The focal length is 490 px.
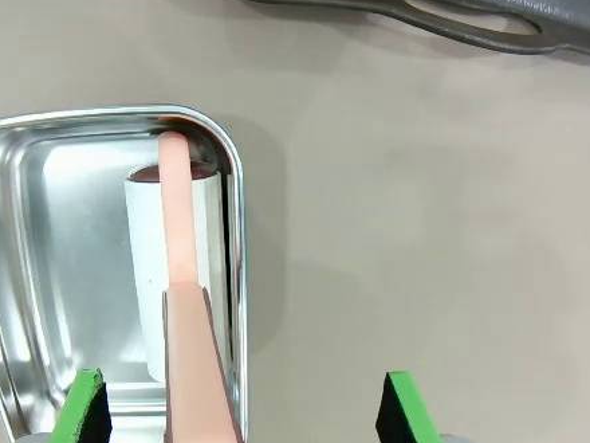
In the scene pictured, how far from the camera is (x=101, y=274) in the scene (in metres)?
0.25

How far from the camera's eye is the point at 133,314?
0.26m

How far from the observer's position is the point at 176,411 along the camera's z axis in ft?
0.36

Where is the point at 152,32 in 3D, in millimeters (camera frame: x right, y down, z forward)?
(-70, -96, 224)

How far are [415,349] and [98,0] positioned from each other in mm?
270

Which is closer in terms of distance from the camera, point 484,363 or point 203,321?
point 203,321

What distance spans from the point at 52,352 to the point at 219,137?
0.551 ft

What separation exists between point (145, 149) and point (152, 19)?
0.07m

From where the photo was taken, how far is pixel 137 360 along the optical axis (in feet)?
0.86

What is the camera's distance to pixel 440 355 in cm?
29.6

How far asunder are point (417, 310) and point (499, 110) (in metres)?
0.13

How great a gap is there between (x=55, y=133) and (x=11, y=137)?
2.4cm

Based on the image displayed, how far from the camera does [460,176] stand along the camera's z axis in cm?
26.9

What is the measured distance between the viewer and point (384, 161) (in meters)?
0.26

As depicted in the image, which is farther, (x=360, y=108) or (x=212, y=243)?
(x=360, y=108)

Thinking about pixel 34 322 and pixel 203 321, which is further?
pixel 34 322

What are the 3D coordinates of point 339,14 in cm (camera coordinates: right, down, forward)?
(2.5, -10.8, 23.7)

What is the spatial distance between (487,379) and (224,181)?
0.750 ft

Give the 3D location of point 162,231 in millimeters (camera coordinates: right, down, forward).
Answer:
(-55, 4, 198)

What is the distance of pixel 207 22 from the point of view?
228 millimetres

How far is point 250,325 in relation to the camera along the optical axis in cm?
27.0

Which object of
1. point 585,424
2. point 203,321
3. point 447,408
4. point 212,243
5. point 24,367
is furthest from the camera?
point 585,424

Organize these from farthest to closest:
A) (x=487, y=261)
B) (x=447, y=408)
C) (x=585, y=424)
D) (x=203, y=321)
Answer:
(x=585, y=424) → (x=447, y=408) → (x=487, y=261) → (x=203, y=321)
